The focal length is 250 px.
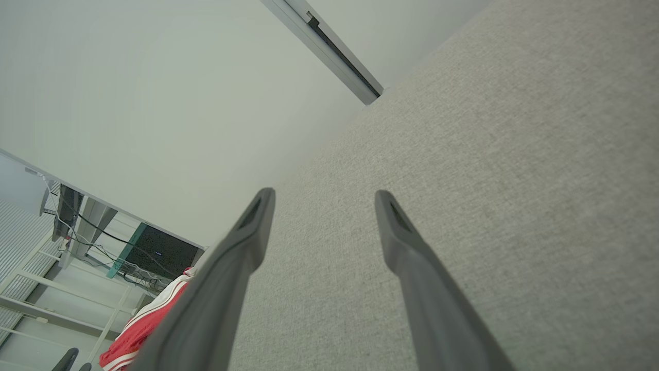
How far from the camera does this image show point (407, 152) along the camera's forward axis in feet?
0.781

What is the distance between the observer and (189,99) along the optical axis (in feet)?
2.277

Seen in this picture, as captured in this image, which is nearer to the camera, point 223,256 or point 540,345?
point 223,256

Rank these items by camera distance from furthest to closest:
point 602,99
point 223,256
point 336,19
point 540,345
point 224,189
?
point 224,189 > point 336,19 > point 602,99 > point 540,345 > point 223,256

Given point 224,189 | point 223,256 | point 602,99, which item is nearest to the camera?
point 223,256

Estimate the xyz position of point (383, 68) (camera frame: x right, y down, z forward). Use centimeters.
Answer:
(13.6, -28.3, 62.1)

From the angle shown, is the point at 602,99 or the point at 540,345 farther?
the point at 602,99

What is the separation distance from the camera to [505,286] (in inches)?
4.96

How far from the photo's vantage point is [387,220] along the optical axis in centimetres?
8.8

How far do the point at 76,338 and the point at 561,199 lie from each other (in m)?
3.245

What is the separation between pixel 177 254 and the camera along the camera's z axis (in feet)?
6.443

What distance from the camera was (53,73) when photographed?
654 millimetres

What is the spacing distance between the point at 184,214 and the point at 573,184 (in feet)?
3.768

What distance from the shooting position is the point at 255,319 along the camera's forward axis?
0.273 m

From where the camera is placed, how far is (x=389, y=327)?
0.522 ft

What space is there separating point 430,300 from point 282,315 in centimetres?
21.6

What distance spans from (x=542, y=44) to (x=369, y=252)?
0.216 metres

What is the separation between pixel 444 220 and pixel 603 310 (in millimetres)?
86

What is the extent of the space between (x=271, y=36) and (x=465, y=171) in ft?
1.885

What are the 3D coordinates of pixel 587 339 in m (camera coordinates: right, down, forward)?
(0.106, 0.064, 0.096)

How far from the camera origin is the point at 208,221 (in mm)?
1044

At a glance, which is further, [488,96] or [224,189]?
[224,189]

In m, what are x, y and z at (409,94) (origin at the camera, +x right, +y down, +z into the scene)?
(0.100, -0.109, 0.310)
